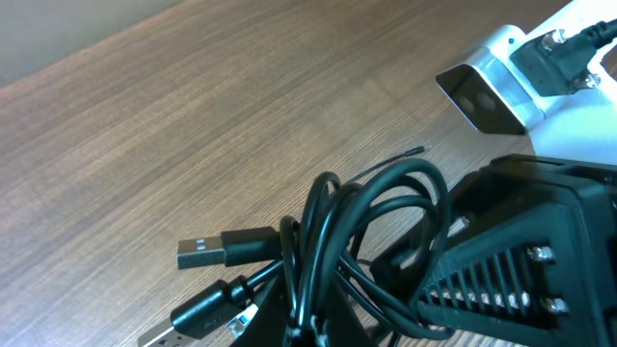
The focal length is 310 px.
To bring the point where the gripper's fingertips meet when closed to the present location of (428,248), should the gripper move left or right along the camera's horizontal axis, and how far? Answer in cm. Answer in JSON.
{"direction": "right", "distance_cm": 5.1}

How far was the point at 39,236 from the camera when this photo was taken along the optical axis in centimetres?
30.6

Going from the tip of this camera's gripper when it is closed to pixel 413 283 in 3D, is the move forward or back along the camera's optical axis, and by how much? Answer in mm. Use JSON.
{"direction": "forward", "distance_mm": 36}

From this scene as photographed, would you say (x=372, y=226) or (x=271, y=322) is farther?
(x=372, y=226)

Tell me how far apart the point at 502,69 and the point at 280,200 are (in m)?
0.249

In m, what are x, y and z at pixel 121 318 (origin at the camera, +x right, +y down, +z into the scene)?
(-0.169, 0.130, 0.279)

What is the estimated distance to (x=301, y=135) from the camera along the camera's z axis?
0.373 meters

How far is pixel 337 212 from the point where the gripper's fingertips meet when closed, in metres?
0.024

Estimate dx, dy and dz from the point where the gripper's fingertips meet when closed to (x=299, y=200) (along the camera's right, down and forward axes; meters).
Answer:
(-0.010, -0.005, 0.242)

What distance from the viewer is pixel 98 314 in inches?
11.01

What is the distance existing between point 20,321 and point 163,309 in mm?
122

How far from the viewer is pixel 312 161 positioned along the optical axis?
35.9cm

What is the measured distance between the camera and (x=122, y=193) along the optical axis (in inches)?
12.99

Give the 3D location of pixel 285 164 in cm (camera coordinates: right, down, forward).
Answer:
(-2.6, -1.1, 35.5)

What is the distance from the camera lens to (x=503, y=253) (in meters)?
0.120

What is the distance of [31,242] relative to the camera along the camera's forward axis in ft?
0.995

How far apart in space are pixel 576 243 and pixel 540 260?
1.3 cm

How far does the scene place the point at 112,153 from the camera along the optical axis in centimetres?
34.9

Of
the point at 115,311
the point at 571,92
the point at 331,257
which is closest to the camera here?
the point at 331,257

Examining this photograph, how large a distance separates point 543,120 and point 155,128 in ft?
1.205

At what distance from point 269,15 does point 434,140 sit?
29.7 centimetres

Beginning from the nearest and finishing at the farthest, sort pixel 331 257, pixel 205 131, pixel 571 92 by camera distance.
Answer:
pixel 331 257 < pixel 571 92 < pixel 205 131

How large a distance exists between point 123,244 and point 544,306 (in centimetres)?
33.3

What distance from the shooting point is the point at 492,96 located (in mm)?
133

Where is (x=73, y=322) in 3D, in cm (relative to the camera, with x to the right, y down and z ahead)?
(-21.0, 13.2, 27.6)

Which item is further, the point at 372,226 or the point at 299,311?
the point at 372,226
